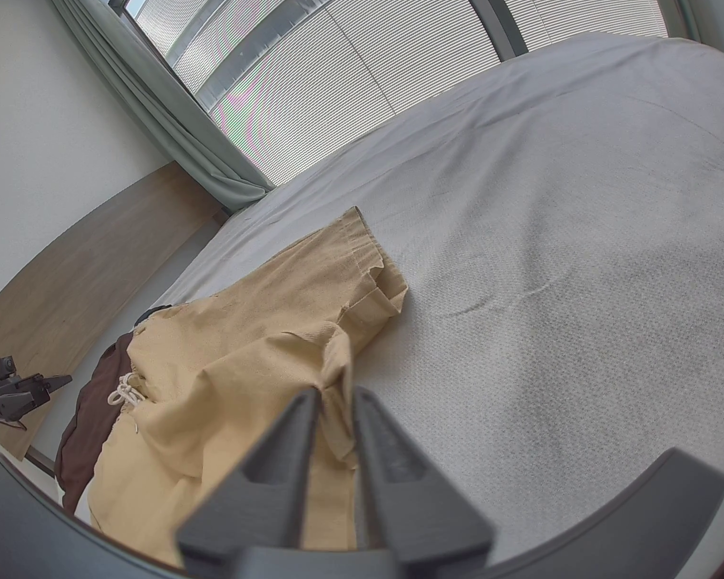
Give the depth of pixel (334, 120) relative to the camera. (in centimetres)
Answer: 96.2
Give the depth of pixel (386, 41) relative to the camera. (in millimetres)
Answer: 714
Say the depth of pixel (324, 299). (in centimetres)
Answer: 21.1
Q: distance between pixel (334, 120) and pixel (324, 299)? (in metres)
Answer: 1.085
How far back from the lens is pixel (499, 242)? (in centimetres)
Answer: 15.3
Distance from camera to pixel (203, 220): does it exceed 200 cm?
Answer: No.
